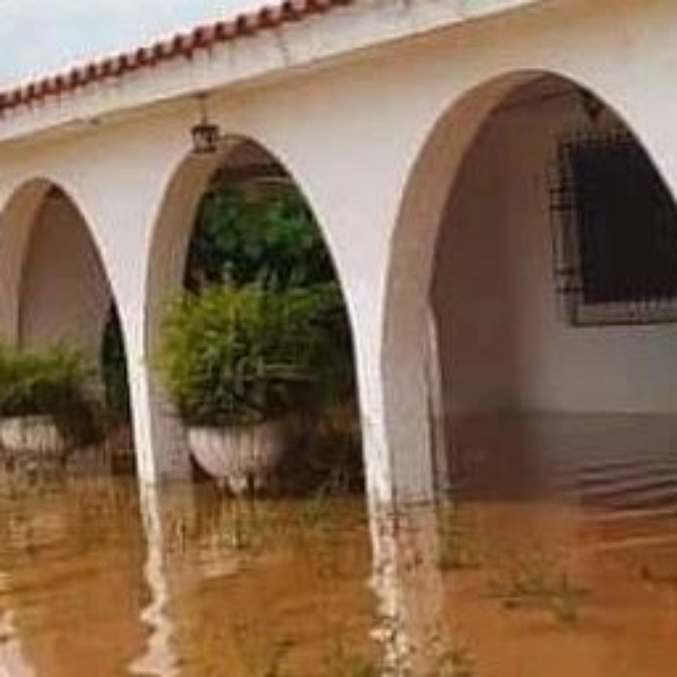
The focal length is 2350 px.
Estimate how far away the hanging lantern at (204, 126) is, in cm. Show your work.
Endpoints: (201, 94), (212, 154)
Actual size ≈ 36.1 cm
Apparent size = √((212 - 201)² + (154 - 94)²) = 61 px
Depth = focal length × actual size / apparent size = 2350 × 36.1 / 61 = 1390.7 cm
